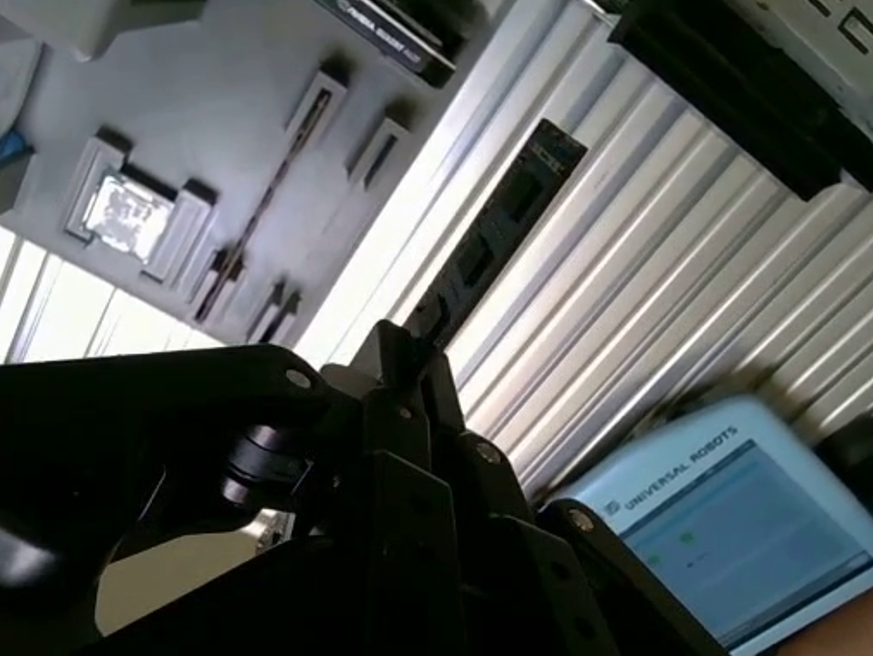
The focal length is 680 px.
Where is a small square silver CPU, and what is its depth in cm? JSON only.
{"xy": [125, 214], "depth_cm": 34.4}
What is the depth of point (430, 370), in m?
0.14
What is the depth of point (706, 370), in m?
0.41
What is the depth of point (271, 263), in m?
0.37
